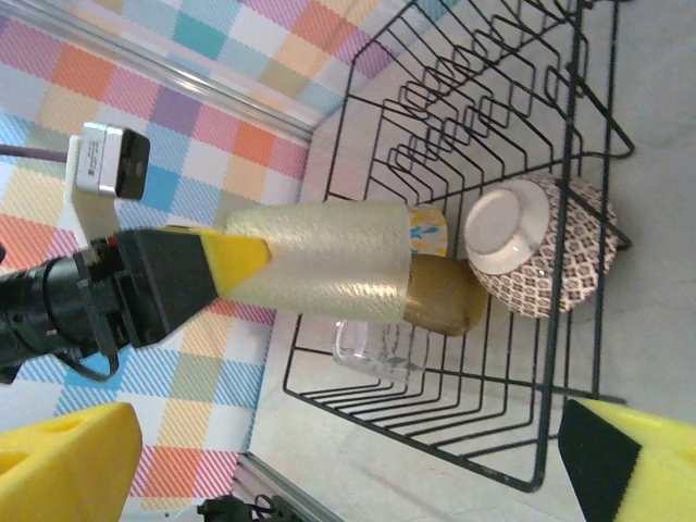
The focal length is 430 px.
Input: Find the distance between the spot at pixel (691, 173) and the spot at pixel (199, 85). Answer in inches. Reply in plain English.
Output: A straight line from the spot at pixel (691, 173) to the spot at pixel (199, 85) would be 34.8 inches long.
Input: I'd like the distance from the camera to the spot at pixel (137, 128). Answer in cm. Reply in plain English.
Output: The camera sees the spot at pixel (137, 128) at a depth of 85.2 centimetres.
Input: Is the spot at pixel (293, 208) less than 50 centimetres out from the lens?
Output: Yes.
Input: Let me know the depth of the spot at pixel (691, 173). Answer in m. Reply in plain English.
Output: The camera sees the spot at pixel (691, 173) at a depth of 0.287 metres.
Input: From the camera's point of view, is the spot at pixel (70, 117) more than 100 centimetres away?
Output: No.
